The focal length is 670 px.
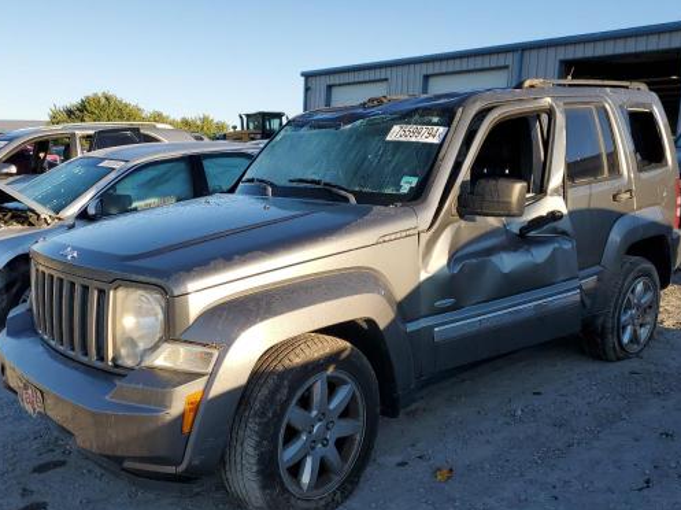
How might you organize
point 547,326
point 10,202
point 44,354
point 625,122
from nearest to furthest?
point 44,354
point 547,326
point 625,122
point 10,202

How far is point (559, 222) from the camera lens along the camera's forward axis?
4.15m

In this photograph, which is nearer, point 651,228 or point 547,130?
point 547,130

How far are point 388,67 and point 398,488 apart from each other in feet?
67.9

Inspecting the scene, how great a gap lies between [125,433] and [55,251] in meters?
1.08

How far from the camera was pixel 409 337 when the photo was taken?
3309mm

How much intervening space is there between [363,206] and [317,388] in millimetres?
1024

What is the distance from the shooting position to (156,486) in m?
2.75

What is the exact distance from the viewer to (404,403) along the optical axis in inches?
134

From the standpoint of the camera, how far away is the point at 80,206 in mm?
6008

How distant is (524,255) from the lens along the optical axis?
3.90 m

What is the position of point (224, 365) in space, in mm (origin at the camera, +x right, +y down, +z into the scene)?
(-449, 426, 2602)

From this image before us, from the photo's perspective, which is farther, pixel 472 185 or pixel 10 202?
pixel 10 202

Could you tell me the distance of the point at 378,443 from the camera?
3.78 meters

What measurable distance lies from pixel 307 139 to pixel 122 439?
7.92 feet

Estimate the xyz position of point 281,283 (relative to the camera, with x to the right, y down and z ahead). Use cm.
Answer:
(-25, 12, 289)

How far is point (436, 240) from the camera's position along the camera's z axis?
3.46 m

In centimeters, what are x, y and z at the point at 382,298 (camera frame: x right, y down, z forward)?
(20, 20, 314)

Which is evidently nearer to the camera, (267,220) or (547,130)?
(267,220)

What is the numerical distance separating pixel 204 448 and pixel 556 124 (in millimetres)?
2933

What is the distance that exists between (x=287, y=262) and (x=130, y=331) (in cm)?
70

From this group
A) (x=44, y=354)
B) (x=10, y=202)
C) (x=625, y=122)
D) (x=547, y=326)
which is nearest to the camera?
(x=44, y=354)

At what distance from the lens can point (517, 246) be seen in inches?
152
